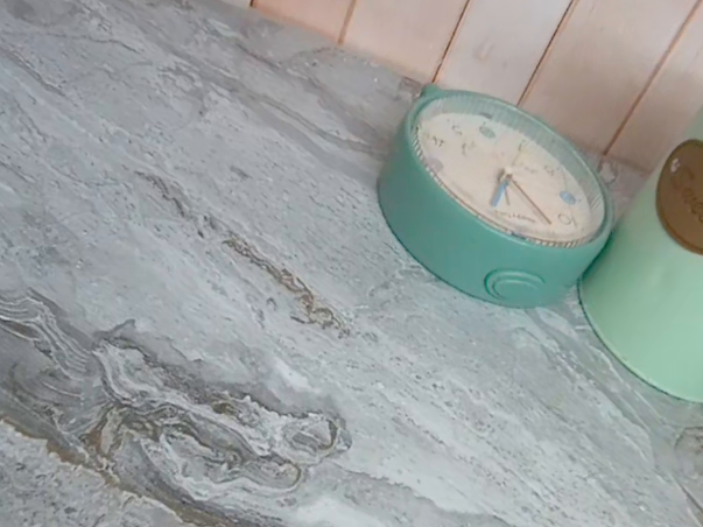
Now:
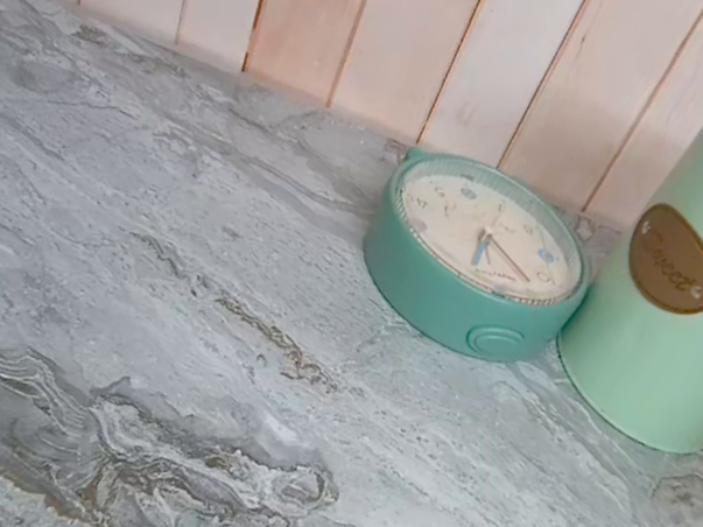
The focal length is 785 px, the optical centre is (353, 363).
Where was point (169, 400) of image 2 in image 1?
[175, 344]
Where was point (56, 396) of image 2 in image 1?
[58, 339]
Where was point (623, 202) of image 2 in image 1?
[648, 142]
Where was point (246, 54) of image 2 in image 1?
out of view
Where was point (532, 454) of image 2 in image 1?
[551, 402]
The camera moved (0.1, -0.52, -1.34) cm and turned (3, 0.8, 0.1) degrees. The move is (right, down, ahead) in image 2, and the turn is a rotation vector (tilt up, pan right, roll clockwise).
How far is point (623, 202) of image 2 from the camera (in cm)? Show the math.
Same point in image 1: (648, 142)
Lens distortion: small, but non-square pixels can throw off triangulation
Depth by eye ≈ 59.2 cm
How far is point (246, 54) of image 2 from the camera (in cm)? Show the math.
Same point in image 1: out of view, so can't triangulate
Depth by eye ≈ 54.3 cm
